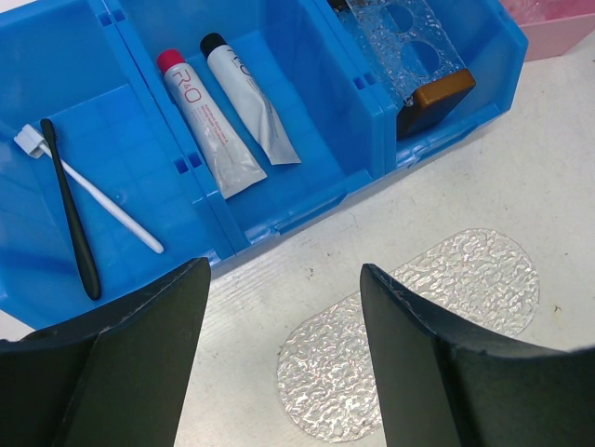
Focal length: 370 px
The side of the gripper that the black toothbrush at (x=85, y=263) is on is the left.
The lateral correction needed for the blue bin at (x=79, y=67) is to the left.
The straight-line distance between the gripper tips and the white toothbrush at (x=30, y=140) is 32.8 cm.
The gripper's remaining advance to be level with the blue bin at (x=79, y=67) is 23.7 cm.
